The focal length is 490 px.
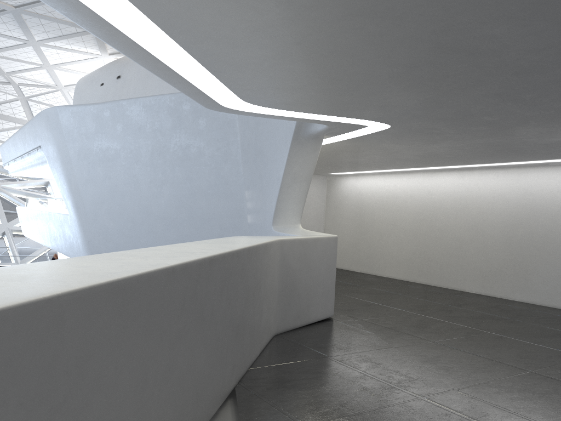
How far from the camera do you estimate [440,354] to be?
25.4ft

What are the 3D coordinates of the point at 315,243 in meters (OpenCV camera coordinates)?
(0.69, 0.63, 9.43)

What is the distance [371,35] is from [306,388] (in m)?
4.07

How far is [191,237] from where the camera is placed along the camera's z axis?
49.5 ft

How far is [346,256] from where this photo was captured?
1965cm

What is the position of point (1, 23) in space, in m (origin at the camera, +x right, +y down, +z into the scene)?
(-18.64, -12.52, 32.50)

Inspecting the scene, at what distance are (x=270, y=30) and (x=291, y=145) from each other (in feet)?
20.7

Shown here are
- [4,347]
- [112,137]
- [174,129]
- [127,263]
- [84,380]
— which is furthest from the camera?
[112,137]

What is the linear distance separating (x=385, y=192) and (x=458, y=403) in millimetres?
12853

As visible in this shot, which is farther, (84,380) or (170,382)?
(170,382)

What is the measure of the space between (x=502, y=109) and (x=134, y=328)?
655cm

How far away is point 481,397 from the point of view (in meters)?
5.95

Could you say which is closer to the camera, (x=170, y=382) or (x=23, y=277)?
(x=23, y=277)

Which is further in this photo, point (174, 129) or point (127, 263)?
point (174, 129)

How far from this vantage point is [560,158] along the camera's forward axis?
39.5 feet

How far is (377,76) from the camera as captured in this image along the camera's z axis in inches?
233

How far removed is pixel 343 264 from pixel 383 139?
9812mm

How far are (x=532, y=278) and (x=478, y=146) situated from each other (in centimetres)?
495

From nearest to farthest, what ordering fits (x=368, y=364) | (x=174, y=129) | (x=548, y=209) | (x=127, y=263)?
(x=127, y=263), (x=368, y=364), (x=548, y=209), (x=174, y=129)

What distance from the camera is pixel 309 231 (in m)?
11.3

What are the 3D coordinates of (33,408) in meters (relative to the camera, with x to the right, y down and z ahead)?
(-1.11, 0.89, 2.18)

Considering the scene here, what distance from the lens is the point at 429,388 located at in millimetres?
6161

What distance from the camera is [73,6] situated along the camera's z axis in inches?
160
